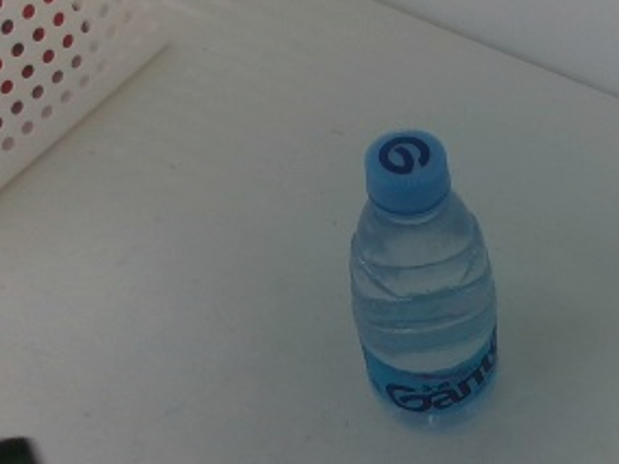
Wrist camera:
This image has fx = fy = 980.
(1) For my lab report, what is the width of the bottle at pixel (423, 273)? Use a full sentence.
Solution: Side to side, the width of the bottle at pixel (423, 273) is about 6.1 cm.
